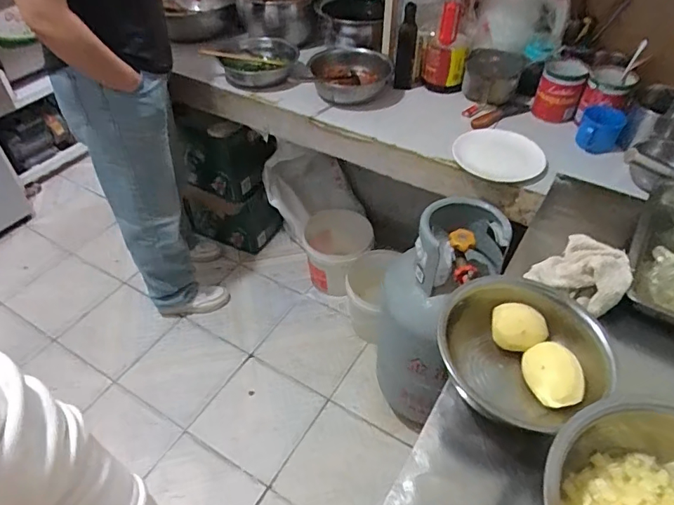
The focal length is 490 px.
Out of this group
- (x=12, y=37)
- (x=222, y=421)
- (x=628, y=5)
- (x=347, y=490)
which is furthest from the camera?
(x=12, y=37)

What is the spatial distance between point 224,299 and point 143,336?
319mm

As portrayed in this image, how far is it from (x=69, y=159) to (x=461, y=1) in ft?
5.932

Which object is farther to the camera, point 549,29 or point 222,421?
point 222,421

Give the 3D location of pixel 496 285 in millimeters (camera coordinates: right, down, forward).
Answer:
(219, 45, 677)

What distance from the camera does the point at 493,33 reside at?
1260 millimetres

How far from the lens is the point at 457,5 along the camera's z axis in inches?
47.12

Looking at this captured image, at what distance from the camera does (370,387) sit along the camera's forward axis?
1495 millimetres

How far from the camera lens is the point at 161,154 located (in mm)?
1303

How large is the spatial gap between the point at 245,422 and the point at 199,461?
16.3 centimetres

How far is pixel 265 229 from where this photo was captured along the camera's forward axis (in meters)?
1.946

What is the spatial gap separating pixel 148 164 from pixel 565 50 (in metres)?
1.123

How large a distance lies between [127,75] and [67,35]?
0.442 ft

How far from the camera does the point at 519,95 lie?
1.288m

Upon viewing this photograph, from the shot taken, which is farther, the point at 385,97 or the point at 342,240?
the point at 342,240

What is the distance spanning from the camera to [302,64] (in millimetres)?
1418

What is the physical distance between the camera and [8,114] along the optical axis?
2026 mm

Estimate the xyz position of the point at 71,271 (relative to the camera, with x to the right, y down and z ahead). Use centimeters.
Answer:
(-104.4, 7.3, 193.3)

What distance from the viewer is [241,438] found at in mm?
1427

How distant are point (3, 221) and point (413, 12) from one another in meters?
1.759

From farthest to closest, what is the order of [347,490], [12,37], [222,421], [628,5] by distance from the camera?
[12,37], [222,421], [347,490], [628,5]

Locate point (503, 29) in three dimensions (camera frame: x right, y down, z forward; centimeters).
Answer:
(42.5, -57.0, 125.1)

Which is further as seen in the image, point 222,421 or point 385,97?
point 222,421
